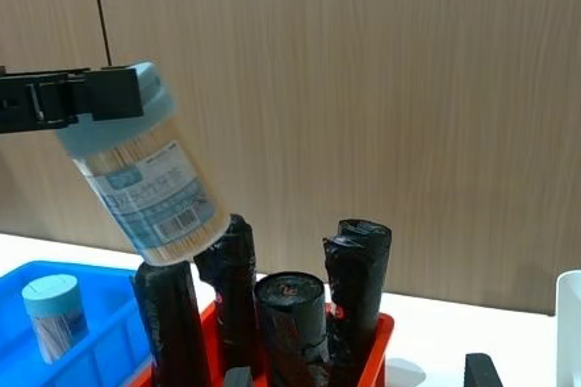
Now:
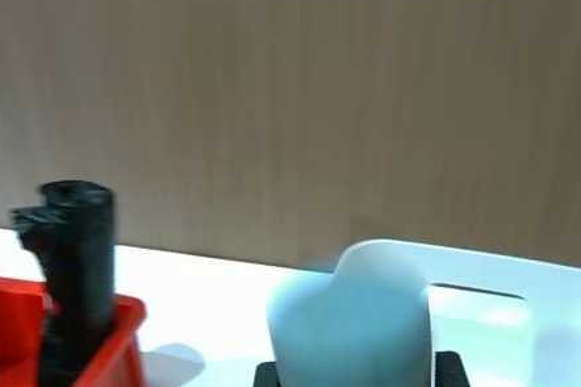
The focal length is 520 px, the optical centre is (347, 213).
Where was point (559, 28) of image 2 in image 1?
out of view
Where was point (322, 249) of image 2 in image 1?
[504, 288]
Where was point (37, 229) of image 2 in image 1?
[339, 251]
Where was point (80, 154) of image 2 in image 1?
[307, 209]
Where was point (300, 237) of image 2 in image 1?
[485, 278]
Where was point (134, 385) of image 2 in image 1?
[379, 383]
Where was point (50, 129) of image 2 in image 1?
[286, 189]
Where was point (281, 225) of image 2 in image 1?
[470, 267]
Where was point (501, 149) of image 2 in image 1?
out of view
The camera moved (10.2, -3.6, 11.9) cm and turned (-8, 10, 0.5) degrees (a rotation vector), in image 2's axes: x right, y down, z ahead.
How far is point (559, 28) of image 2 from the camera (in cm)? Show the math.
Match in image 1: out of view, so can't triangulate
Depth by eye: about 39.0 cm
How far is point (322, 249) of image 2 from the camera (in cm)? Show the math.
Match in image 1: (504, 288)
Lens distortion: small
Without the rotation = (504, 288) rotated by (8, -10, -0.5) degrees = (408, 212)
Disparity in x = 408 - 322 = 86 px
Pixels from centre = 408 - 347 = 61 px
Depth = (focal length * move right - pixels from centre * move ahead) / disparity = (520 * 10.2 - 61 * 11.9) / 86 = (5304 - 725.9) / 86 = 4578.1 / 86 = 53.2 cm
